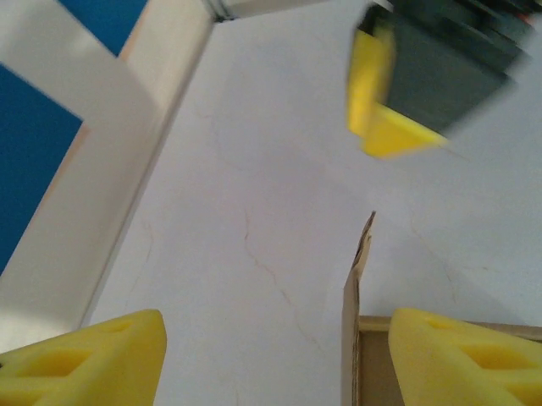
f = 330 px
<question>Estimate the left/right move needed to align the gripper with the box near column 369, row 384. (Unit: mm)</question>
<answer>Right: 94 millimetres</answer>
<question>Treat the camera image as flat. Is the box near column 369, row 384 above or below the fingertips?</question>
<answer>Below</answer>
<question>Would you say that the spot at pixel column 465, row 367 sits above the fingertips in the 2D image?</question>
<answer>No</answer>
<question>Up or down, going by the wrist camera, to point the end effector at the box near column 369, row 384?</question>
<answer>Down</answer>
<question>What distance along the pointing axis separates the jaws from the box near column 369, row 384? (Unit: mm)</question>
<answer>147 millimetres</answer>
